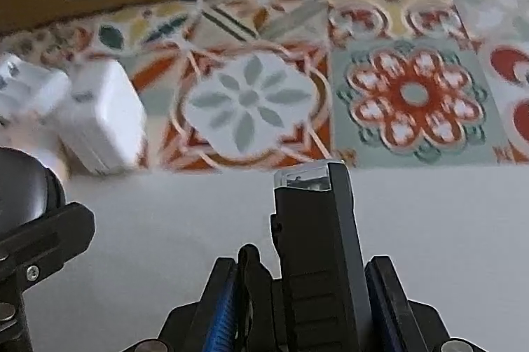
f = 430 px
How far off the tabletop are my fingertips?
~1.7 inches.
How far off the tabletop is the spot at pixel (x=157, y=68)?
~0.0 inches.
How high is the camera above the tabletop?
~6.6 inches.
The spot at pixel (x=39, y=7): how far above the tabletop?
~0.9 inches.
